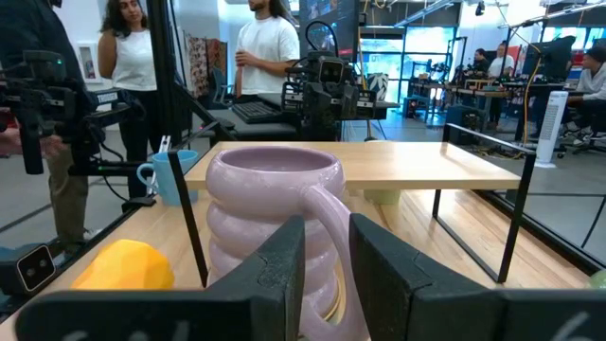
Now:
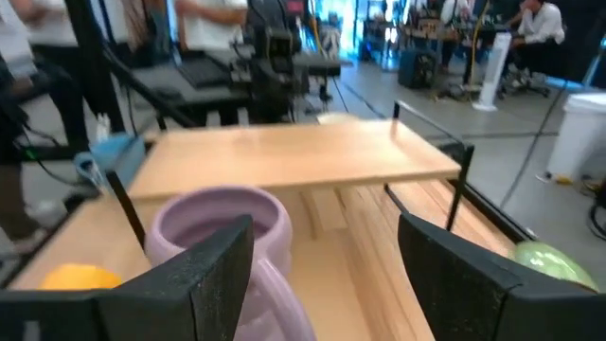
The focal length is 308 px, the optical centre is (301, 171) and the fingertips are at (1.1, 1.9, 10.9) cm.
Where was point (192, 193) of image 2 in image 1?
[251, 147]
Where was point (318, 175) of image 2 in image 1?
[364, 176]
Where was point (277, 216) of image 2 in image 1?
[331, 163]
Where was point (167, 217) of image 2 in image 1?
[227, 158]
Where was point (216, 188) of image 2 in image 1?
[271, 147]
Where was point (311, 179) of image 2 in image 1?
[357, 179]
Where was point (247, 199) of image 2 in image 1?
[303, 158]
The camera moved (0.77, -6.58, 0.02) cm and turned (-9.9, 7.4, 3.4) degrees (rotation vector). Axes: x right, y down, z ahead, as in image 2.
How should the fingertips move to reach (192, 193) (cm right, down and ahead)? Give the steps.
In image 1: (251, 147)
Lens distortion: small
Without the rotation = (251, 147) rotated by (9.9, -7.4, -3.4) degrees = (204, 95)
Disparity in y = 95 - 193 = -98 px
Pixels from centre = 95 - 171 = -76 px
Depth = (focal length * move down - pixels from centre * move ahead) / disparity = (308 * (-6.58) - (-76) * 0.02) / (-98) = (-2026.64 - (-1.52)) / (-98) = -2025.12 / (-98) = 20.7 cm
Right of the camera = (x - centre x) * depth / focal length = (192 - 301) * 20.7 / 308 = -7.3 cm
Down from the camera = (y - centre y) * depth / focal length = (193 - 171) * 20.7 / 308 = 1.5 cm
From the fingertips = (right, down, depth) - fingertips = (-7.3, 1.5, 20.7) - (1.1, 1.9, 10.9) = (-8.4, -0.4, 9.8) cm
Would the fingertips close on that exact spot? no
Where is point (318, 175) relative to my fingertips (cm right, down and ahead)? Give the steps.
In image 1: (364, 176)
Lens distortion: small
Without the rotation = (364, 176) rotated by (9.9, -7.4, -3.4) degrees = (322, 120)
Disparity in y = 120 - 175 = -55 px
Pixels from centre = 120 - 171 = -51 px
Depth = (focal length * move down - pixels from centre * move ahead) / disparity = (308 * (-6.58) - (-51) * 0.02) / (-55) = (-2026.64 - (-1.02)) / (-55) = -2025.62 / (-55) = 36.8 cm
Right of the camera = (x - centre x) * depth / focal length = (318 - 301) * 36.8 / 308 = 2.0 cm
Down from the camera = (y - centre y) * depth / focal length = (175 - 171) * 36.8 / 308 = 0.5 cm
From the fingertips = (right, down, depth) - fingertips = (2.0, 0.5, 36.8) - (1.1, 1.9, 10.9) = (0.9, -1.4, 25.9) cm
Would the fingertips close on that exact spot? no
